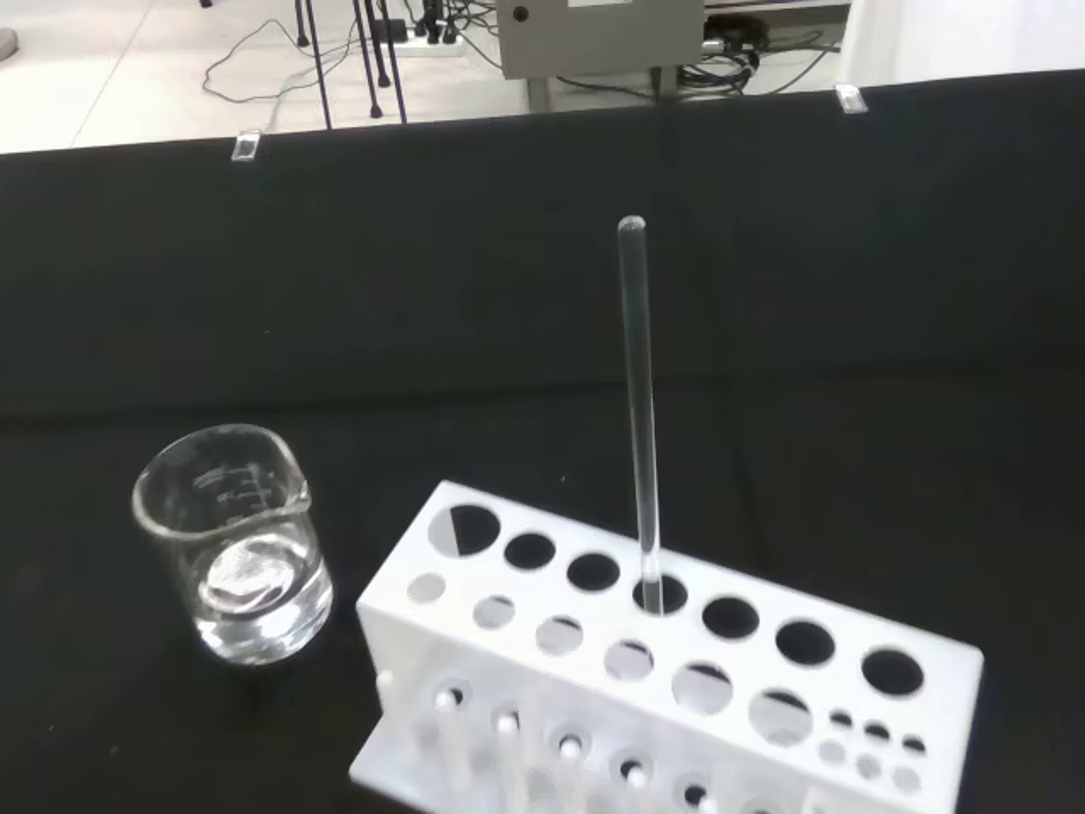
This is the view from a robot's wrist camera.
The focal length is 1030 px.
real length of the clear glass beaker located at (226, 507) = 4.5 in
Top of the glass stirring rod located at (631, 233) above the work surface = 9.6 in
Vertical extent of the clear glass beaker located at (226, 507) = 3.8 in
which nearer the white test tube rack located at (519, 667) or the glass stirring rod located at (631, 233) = the glass stirring rod
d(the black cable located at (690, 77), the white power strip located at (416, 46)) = 28.4 in
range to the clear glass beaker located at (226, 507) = 19.9 in
